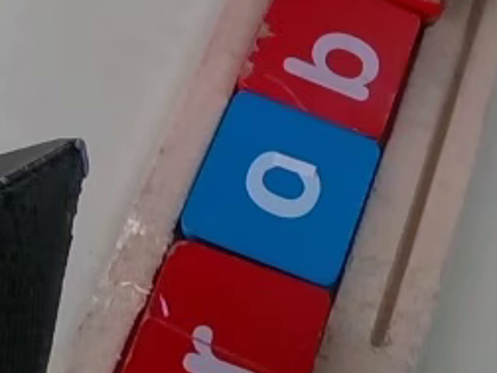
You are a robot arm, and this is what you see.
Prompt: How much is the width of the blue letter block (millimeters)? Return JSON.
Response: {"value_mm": 31}

